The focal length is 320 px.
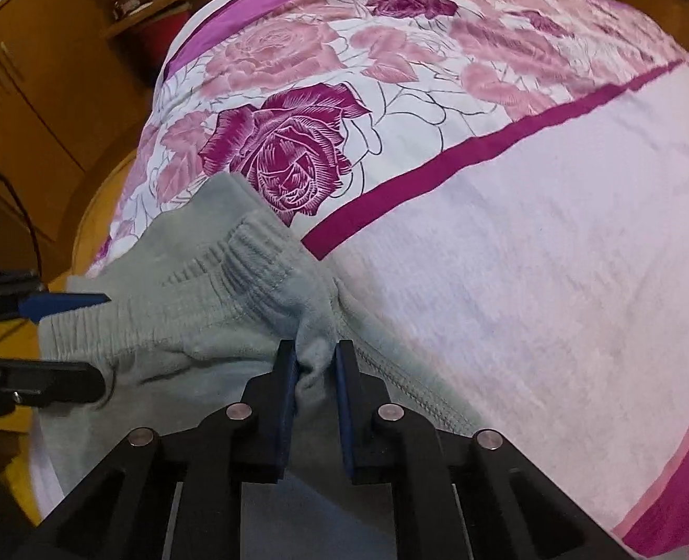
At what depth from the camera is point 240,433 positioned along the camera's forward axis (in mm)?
70

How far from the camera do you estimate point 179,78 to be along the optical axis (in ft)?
0.79

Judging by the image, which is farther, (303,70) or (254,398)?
(303,70)

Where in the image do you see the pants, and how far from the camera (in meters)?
(195, 313), 0.131 meters

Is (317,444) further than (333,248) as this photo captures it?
No

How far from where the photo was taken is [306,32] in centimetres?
22.3

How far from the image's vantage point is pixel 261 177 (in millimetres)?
169

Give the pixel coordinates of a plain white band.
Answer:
(555, 257)

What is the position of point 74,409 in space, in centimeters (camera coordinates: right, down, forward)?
(-13.2, 6.7, 10.8)

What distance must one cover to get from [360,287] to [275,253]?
39mm

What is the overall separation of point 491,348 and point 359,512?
0.08 metres

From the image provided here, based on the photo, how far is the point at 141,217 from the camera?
0.666 ft

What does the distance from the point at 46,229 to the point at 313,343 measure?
1.03 m

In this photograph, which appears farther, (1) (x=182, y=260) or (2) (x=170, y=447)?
(1) (x=182, y=260)

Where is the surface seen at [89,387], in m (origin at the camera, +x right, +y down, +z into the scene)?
(-0.116, 0.052, 0.108)

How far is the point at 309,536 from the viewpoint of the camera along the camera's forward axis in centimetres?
9.8

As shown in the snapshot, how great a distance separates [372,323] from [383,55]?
19.4cm

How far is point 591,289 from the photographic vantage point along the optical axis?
0.386 ft

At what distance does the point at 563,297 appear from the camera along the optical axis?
119 mm
